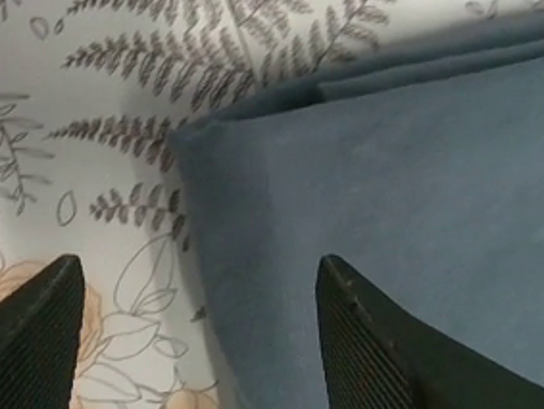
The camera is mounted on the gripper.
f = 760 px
How far from the camera would you say the point at (x=506, y=317) is (meters)?
Roughly 0.206 metres.

The point at (x=464, y=217) is it farther from camera than the point at (x=362, y=300)? Reply YES or NO.
YES

farther from camera: the point at (x=183, y=148) than the point at (x=458, y=12)? Reply YES or NO.
NO

Depth of the point at (x=235, y=256) from the viewer (meters)?
About 0.177 metres.

